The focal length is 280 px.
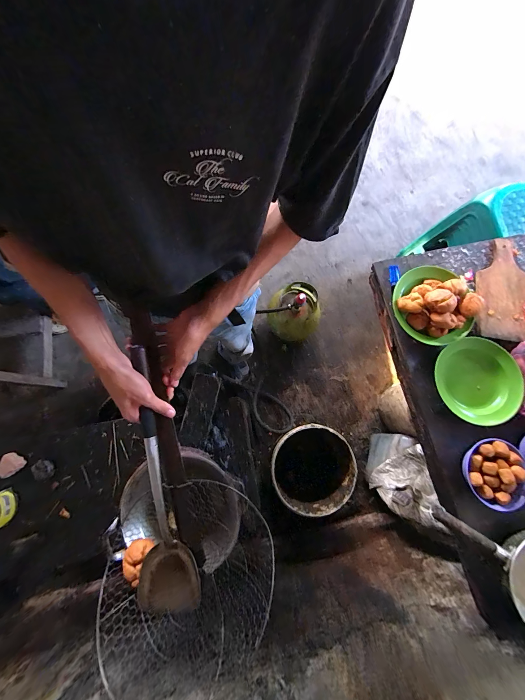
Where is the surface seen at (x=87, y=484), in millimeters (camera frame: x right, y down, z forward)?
(-547, 418, 875)

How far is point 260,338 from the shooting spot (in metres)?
1.517

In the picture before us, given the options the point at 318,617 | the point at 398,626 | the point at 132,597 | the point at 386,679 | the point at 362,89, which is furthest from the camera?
the point at 318,617

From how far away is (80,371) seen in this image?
4.741 ft

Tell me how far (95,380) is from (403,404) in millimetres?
1500

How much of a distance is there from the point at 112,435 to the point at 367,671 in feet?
2.902

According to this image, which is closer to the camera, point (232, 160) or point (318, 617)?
point (232, 160)

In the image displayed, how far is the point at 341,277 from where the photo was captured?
5.265 ft

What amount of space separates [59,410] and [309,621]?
1335mm

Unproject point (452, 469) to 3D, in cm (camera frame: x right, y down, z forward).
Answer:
(44.4, 28.0, 65.6)

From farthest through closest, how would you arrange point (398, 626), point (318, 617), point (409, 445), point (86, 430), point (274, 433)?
point (274, 433)
point (409, 445)
point (86, 430)
point (318, 617)
point (398, 626)

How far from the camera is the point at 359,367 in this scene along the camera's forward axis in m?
1.530

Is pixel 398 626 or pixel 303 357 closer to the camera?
pixel 398 626

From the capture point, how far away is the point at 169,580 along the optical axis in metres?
0.502

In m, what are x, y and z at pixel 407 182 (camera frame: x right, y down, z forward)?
(0.905, -1.040, 1.746)

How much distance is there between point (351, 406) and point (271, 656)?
3.322 feet

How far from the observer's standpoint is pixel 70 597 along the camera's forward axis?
1154 millimetres

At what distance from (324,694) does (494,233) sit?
1.376 m

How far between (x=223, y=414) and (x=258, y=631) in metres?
0.557

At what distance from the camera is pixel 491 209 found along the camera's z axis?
99.7cm

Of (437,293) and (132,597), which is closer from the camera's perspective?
(132,597)

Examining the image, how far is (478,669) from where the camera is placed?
56.9cm

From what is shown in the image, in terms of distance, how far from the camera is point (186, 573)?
1.643 feet
